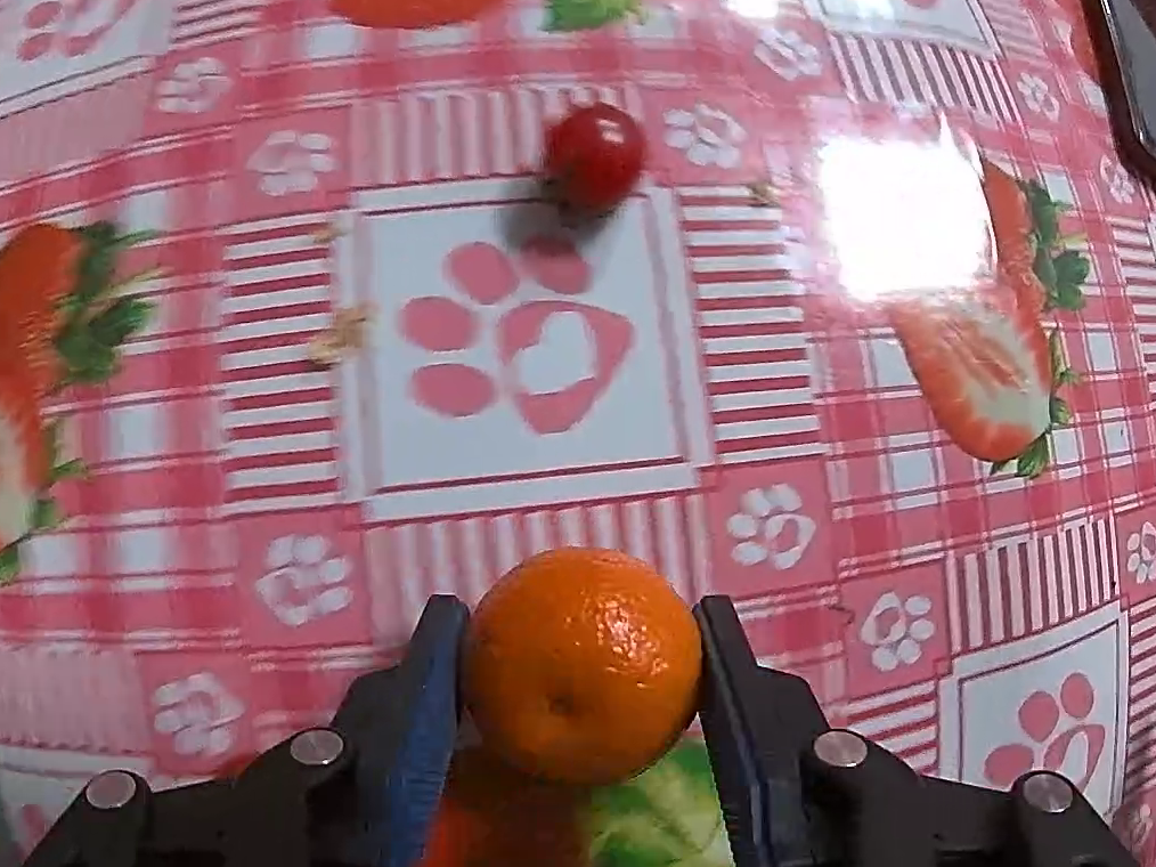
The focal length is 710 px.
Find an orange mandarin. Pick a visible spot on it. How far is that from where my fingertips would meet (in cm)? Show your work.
Where the fingertips would meet: pixel (579, 616), depth ~ 13.1 cm
Orange mandarin: pixel (583, 663), depth ~ 9.9 cm
Forward = object depth - fingertip depth = 9.9 - 13.1 = -3.2 cm
Right of the fingertips ~ 0.1 cm
Down from the fingertips ~ -0.1 cm
Straight-line distance = sqrt(forward**2 + right**2 + down**2) = sqrt((-3.2)**2 + 0.1**2 + (-0.1)**2) = 3.2 cm
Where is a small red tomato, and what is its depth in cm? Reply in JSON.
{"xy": [597, 156], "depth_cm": 13.5}
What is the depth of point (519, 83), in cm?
15.6
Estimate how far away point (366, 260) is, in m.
0.145
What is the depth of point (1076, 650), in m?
0.152
